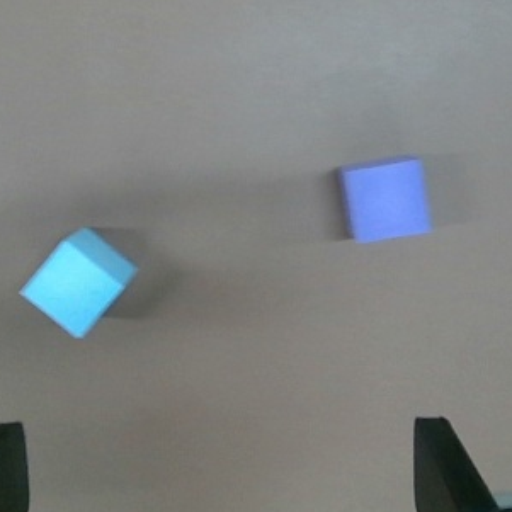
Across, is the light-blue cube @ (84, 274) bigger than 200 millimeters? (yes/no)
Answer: No
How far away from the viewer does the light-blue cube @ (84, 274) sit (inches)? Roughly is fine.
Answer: Maybe 21 inches.
